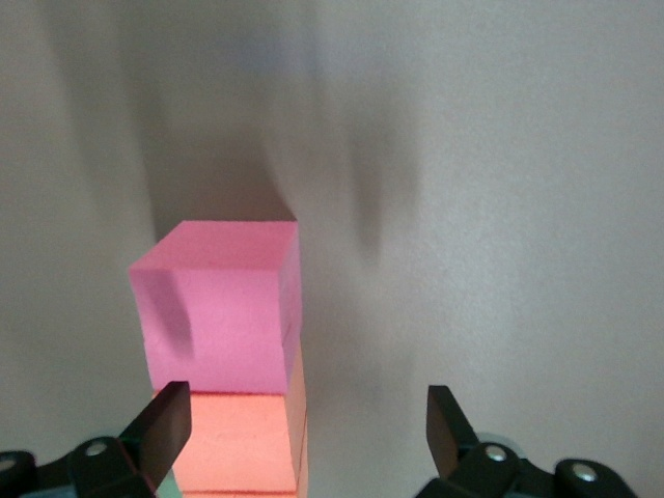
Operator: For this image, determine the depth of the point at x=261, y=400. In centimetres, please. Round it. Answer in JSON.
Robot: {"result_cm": 17}
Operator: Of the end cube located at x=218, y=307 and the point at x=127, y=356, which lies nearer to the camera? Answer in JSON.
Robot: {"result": "end cube located at x=218, y=307"}
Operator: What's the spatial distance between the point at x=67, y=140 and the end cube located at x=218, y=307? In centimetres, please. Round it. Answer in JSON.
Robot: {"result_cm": 12}
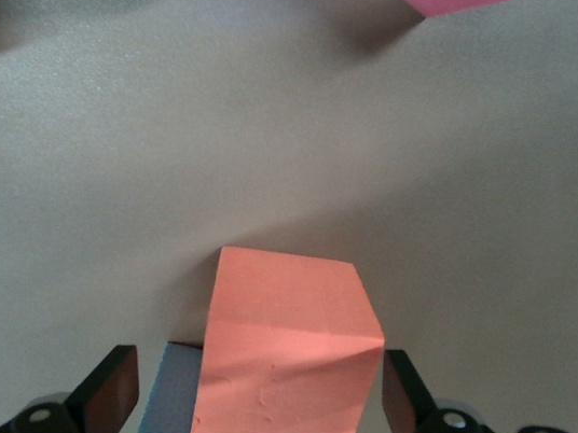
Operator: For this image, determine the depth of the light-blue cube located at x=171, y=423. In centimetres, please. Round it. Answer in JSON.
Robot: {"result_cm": 17}
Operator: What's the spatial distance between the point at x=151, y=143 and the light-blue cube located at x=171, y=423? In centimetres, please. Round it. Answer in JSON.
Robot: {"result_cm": 11}
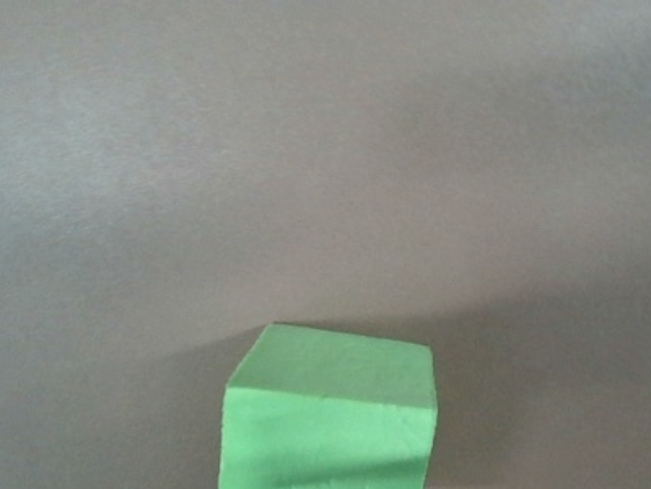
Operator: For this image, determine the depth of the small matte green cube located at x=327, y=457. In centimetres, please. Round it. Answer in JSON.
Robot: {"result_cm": 18}
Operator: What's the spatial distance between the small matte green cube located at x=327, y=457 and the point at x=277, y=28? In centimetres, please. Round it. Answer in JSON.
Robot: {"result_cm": 14}
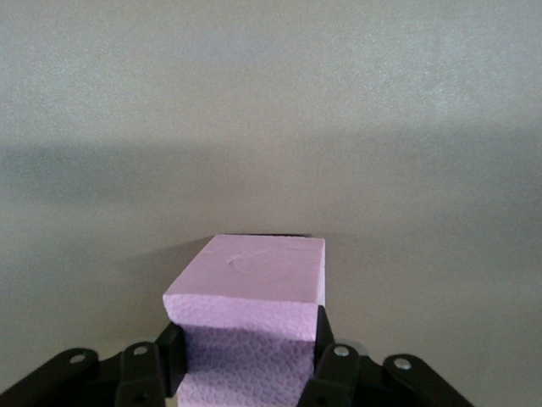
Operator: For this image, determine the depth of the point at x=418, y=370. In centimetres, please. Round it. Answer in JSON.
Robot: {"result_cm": 10}
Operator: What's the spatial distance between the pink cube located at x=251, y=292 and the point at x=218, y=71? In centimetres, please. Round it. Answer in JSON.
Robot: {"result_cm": 11}
